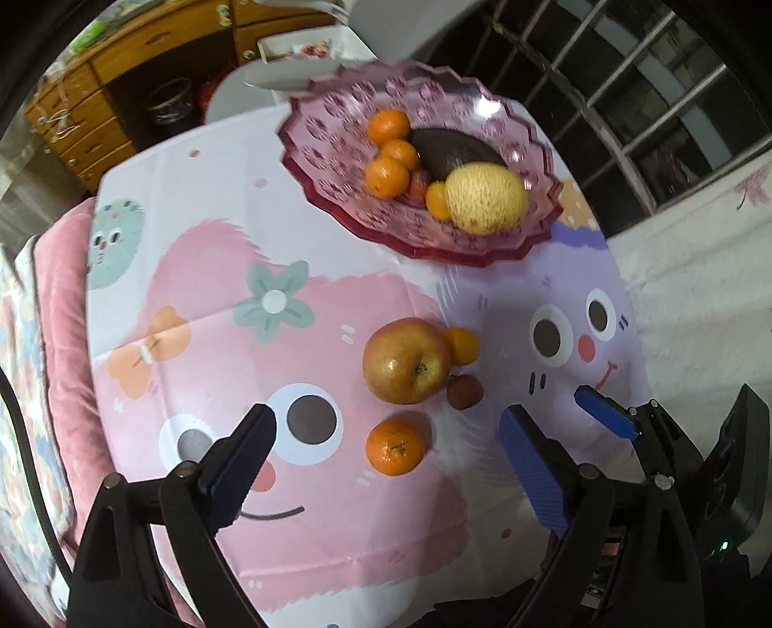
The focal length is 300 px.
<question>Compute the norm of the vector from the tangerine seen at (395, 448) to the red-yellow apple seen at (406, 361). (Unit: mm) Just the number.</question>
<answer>65</answer>
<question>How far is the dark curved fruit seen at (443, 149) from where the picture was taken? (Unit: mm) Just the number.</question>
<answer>245</answer>
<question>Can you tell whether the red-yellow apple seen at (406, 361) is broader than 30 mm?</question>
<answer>yes</answer>
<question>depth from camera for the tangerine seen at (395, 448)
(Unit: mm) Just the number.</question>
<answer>200</answer>
